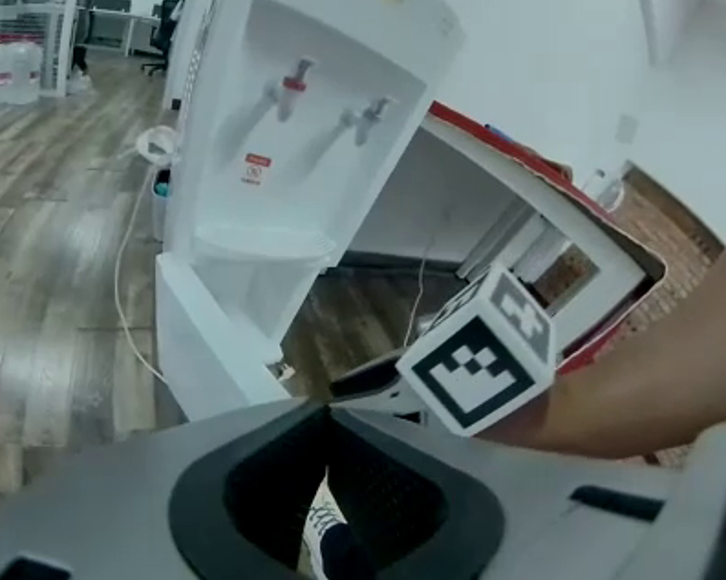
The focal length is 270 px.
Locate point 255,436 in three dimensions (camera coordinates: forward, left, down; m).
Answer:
(0.068, 0.029, 0.041)

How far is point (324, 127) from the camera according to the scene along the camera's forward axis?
32.8 centimetres

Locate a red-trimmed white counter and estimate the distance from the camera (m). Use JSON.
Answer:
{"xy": [553, 196], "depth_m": 0.437}

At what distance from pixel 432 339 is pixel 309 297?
88.8 centimetres

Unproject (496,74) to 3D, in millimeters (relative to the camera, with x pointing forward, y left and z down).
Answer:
(830, -518, -794)

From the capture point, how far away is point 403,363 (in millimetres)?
166

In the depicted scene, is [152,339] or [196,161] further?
[152,339]

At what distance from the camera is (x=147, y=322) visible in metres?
0.617

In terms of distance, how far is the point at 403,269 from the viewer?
1494mm

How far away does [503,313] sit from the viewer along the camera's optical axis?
0.146 metres

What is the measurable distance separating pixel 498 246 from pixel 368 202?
155.6 cm

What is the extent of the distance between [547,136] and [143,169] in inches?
82.11

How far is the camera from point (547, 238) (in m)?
2.129

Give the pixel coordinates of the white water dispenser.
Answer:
(317, 57)

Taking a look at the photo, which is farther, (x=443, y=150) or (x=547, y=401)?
(x=443, y=150)

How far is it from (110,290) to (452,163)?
1327 mm

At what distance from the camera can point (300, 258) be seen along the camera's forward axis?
41.8 cm

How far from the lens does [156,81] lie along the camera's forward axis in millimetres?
2196
